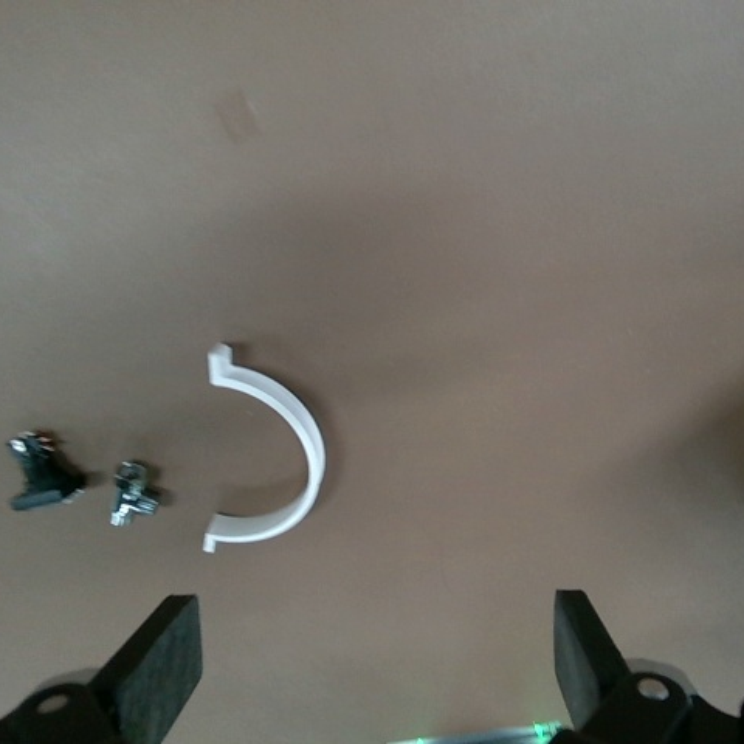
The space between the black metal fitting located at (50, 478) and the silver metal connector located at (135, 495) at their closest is 2.9 centimeters.
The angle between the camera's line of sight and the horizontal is 65 degrees.
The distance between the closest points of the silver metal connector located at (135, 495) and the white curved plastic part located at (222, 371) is 4.6 centimeters.
